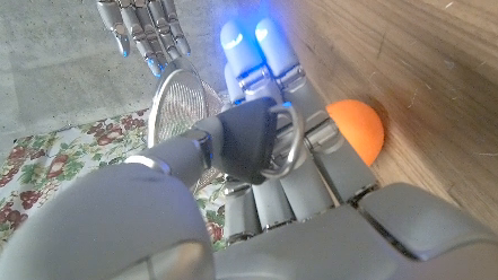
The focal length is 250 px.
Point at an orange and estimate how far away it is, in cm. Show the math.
Pixel: (354, 115)
Edge pixels: (341, 100), (380, 150)
Size in the image = √((380 − 341)² + (150 − 100)²) = 63 px
Physical size ≈ 6.0 cm
Distance = focal length × physical size / size in the image = 250 × 6.0 / 63 = 23.8 cm
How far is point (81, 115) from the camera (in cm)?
94.4
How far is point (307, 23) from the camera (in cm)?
38.3
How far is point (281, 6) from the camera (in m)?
0.47
